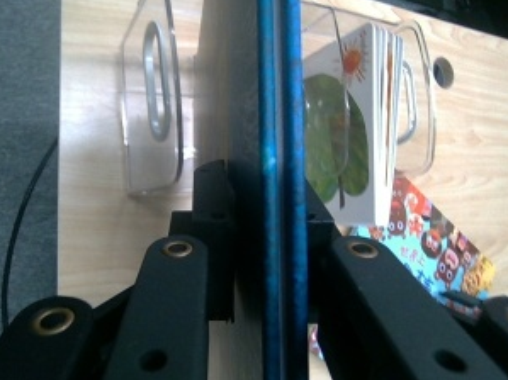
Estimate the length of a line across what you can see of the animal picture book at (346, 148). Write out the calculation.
True size: about 16.7 cm
Edge pixels: (342, 222), (355, 29)
Apparent size = sqrt((355 - 342)^2 + (222 - 29)^2) = 193 px
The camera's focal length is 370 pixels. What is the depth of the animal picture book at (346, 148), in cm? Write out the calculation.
Depth = focal length * true size / apparent size = 370 * 16.7 / 193 = 32.0 cm
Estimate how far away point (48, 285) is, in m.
0.899
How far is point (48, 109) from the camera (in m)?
0.927
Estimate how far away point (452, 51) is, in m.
0.581
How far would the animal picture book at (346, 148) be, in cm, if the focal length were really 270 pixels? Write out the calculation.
Depth = focal length * true size / apparent size = 270 * 16.7 / 193 = 23.4 cm
